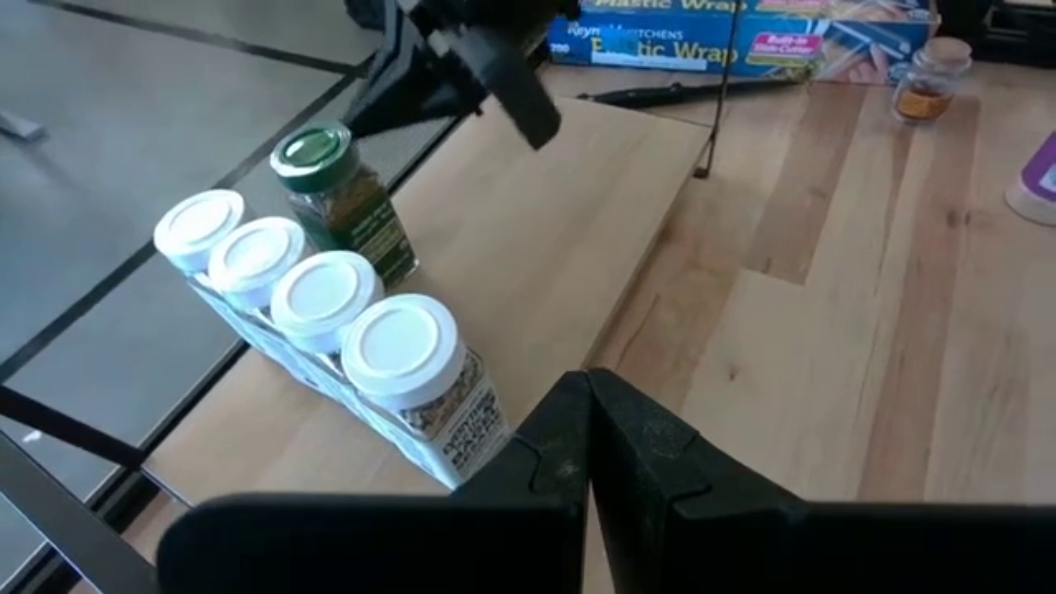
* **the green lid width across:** 41 millimetres
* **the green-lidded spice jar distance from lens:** 292 millimetres
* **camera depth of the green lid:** 277 millimetres
